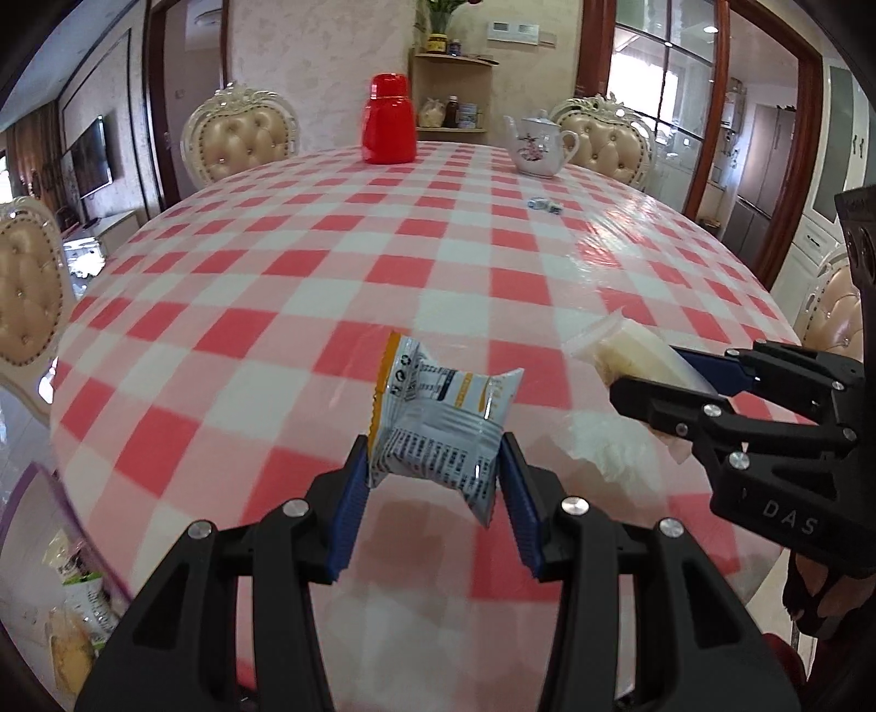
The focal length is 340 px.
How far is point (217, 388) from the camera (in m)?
0.192
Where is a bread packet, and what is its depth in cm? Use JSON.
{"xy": [436, 419], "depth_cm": 10.7}
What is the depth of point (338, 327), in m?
0.243
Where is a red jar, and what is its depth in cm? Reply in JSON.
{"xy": [387, 122], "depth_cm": 62.4}
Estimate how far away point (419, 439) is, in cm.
10.6
